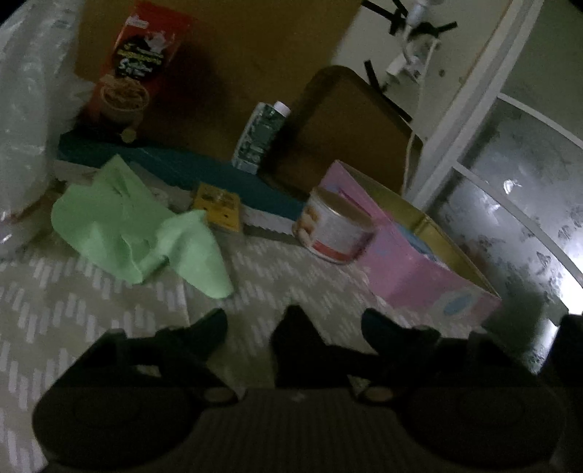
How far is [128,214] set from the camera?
0.476 ft

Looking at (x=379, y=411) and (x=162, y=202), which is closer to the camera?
(x=379, y=411)

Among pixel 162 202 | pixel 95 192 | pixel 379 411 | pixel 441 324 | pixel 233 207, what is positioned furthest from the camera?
pixel 441 324

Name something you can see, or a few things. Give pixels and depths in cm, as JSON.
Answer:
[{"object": "open pink box", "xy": [412, 262], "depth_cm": 26.1}, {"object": "round tin", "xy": [335, 229], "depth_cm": 27.3}, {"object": "crumpled green cloth", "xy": [139, 233], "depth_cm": 15.3}, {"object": "yellow card", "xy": [219, 211], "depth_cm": 23.4}, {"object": "patterned bench", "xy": [79, 309], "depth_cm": 10.1}]

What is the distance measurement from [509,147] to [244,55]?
0.661 metres

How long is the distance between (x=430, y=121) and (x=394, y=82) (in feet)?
0.650

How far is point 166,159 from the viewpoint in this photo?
11.44 inches

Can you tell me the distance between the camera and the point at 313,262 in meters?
0.272

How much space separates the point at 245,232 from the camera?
9.74 inches

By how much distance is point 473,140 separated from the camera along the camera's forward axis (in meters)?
0.597

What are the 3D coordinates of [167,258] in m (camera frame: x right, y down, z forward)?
(-0.087, 0.007, 0.165)

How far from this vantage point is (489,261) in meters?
0.542

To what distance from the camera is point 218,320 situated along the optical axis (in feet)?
0.424

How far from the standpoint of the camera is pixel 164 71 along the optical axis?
0.248m

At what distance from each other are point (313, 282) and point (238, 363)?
4.71 inches

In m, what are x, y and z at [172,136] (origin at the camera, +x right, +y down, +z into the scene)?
(-0.206, -0.182, 0.383)

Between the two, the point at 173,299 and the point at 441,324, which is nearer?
the point at 173,299

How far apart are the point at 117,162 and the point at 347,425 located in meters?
0.186
